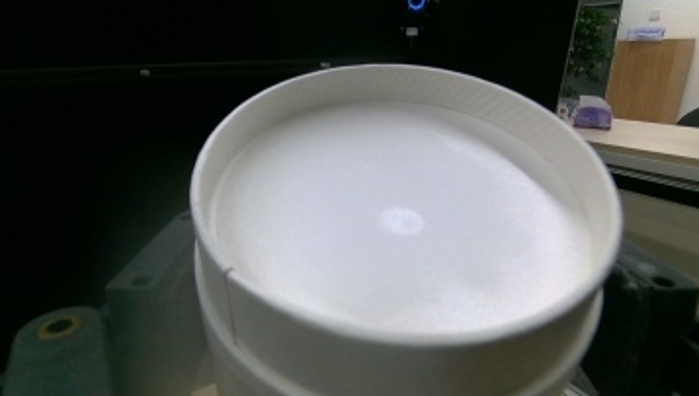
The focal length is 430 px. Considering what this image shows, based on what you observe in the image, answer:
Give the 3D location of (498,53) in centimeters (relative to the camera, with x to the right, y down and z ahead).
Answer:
(47.9, -46.5, 137.9)

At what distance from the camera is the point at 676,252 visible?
1.363 metres

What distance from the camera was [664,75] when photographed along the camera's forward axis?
11.994 feet

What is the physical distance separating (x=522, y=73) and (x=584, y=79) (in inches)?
140.07

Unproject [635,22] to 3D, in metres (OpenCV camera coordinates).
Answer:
(2.594, -1.596, 3.916)

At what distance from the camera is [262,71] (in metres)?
1.223

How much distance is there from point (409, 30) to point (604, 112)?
0.901m

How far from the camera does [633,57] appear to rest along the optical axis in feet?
12.631

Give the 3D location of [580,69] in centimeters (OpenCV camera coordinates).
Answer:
(228.6, -127.6, 425.3)

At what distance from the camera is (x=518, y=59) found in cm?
133.9

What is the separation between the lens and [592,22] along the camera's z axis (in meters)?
4.114

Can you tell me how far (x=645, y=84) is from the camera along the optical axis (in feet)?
12.430

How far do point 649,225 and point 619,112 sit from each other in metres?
3.124

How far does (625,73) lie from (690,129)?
2646 mm

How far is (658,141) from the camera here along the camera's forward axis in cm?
152.7

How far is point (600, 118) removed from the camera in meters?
1.793

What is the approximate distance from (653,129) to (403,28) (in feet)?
3.631
